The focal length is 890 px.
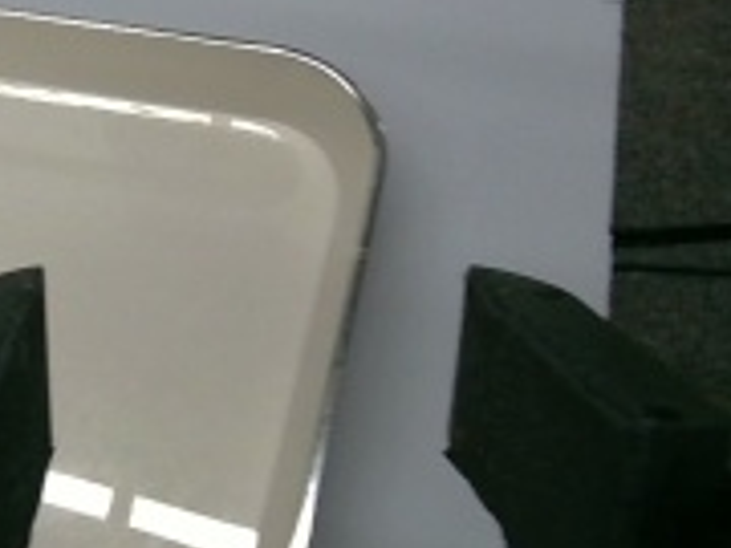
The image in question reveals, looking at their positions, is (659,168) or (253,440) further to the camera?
(659,168)

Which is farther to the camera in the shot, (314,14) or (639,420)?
(314,14)

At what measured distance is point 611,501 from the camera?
0.076 meters

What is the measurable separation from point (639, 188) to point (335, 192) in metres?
0.806

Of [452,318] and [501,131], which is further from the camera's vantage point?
[501,131]

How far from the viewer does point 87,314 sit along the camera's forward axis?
0.184 meters

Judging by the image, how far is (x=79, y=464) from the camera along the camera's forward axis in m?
0.169

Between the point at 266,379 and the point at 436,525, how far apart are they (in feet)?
0.141

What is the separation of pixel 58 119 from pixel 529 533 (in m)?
0.161

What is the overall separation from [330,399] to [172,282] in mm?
49

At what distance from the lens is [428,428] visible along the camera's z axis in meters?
0.180

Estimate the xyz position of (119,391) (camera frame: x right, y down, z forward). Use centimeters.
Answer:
(-5.1, 2.4, 17.7)

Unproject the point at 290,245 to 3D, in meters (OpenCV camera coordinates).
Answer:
(-0.017, -0.006, 0.195)

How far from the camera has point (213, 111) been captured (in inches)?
8.17

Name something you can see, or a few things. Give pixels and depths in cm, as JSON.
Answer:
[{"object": "white dish", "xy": [127, 306], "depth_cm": 18.6}]

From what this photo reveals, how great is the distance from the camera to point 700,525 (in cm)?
7.7

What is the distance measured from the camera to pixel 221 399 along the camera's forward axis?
0.178 m

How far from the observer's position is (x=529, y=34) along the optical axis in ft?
0.750
